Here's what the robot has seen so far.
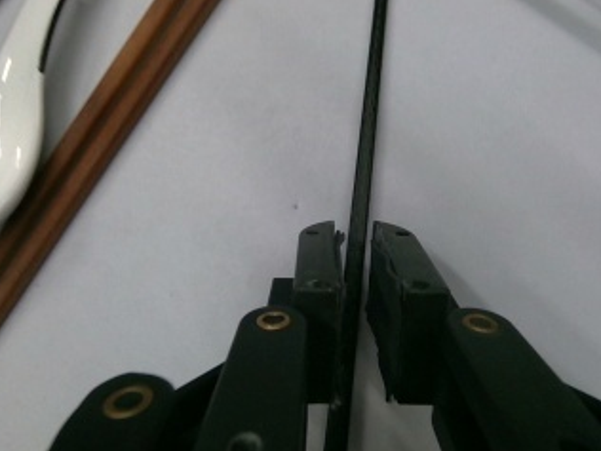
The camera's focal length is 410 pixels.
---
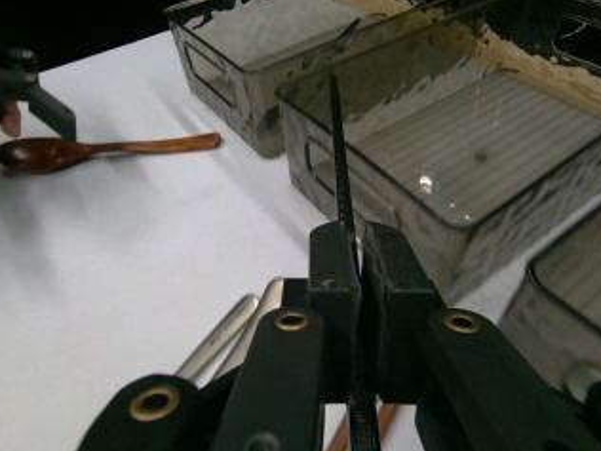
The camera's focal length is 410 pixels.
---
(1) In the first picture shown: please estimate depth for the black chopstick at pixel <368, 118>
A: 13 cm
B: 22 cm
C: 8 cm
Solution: A
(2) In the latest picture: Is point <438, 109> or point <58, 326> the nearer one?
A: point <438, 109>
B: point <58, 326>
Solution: B
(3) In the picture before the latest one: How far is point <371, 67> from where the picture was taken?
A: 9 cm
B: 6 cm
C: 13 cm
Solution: C
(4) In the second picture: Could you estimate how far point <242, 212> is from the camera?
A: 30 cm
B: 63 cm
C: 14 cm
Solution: A
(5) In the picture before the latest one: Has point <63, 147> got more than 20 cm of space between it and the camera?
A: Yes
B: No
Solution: B
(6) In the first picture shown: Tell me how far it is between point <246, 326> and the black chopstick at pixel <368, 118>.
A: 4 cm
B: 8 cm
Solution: B
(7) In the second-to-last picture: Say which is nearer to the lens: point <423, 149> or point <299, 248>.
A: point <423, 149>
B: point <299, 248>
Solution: B
